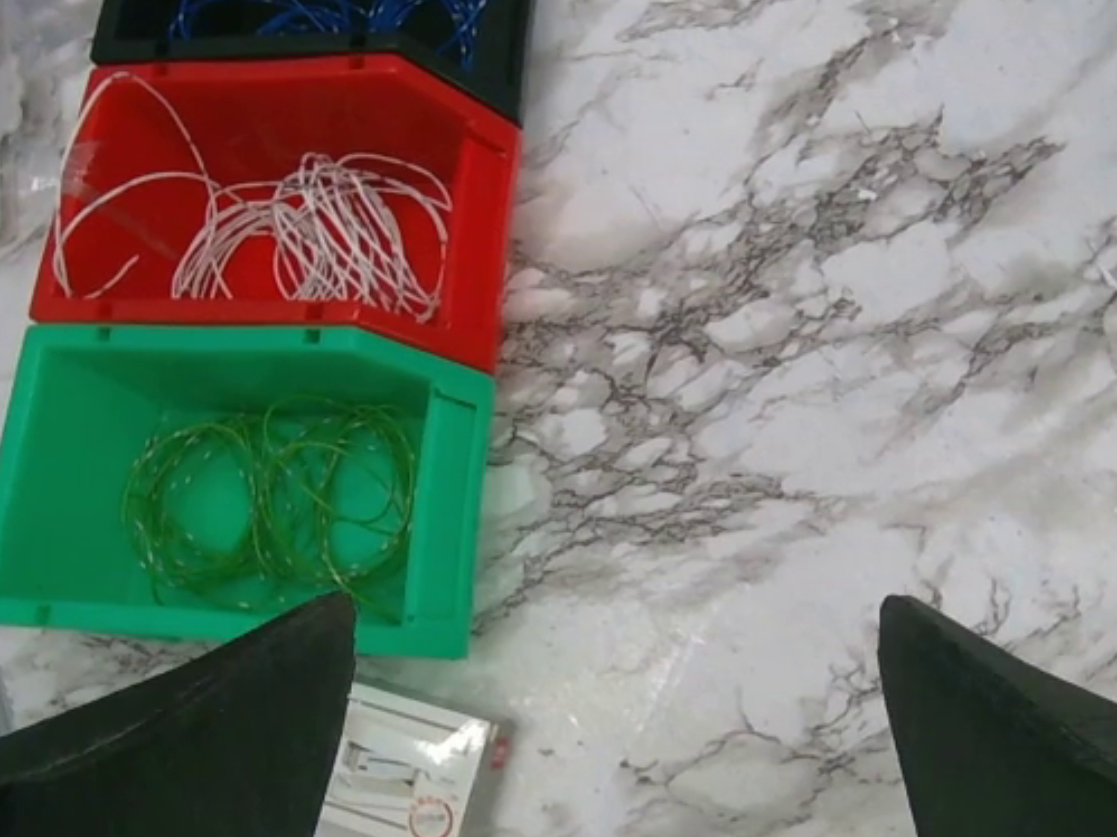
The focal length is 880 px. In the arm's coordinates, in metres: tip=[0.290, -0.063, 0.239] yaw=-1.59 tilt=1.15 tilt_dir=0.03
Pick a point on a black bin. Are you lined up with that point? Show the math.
Black bin: pixel (415, 45)
Going straight down, the gripper lands at: (700, 696)
Error right in the image ≈ -0.109 m
Error up in the image ≈ 0.263 m
Image right, in the arm's axes = (cos(yaw), sin(yaw)) = (cos(-1.59), sin(-1.59)) = (-0.019, -1.000)
Image up, in the arm's axes = (-sin(yaw), cos(yaw)) = (1.000, -0.019)
Move = error right × image right + error up × image up = -0.109 × (-0.019, -1.000) + 0.263 × (1.000, -0.019) = (0.265, 0.104) m
New position = tip + move = (0.290, -0.063) + (0.265, 0.104) = (0.555, 0.041) m
Distance to move = √(0.265² + 0.104²) = 0.285 m
Lined up (within 0.02 m)? 0.285 ≥ 0.02, so no
